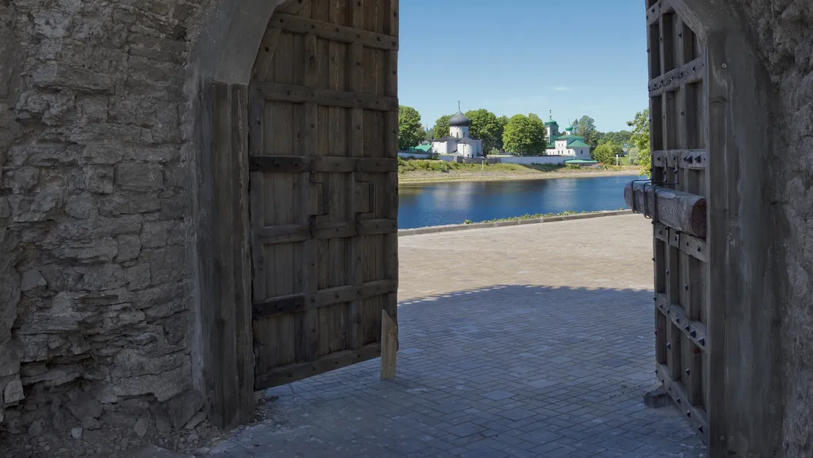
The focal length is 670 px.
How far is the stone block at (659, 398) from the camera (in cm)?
452.7
